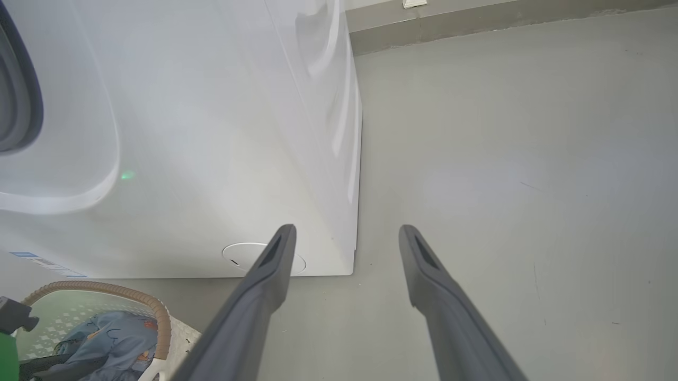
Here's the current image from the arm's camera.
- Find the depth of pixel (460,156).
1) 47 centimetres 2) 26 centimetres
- 1
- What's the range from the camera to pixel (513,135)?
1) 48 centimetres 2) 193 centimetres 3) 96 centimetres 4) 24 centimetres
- 1
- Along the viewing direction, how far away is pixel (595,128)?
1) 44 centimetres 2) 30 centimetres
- 1
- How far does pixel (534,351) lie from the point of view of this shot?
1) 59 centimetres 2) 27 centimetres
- 2
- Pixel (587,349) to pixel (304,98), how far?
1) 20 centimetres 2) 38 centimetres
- 2
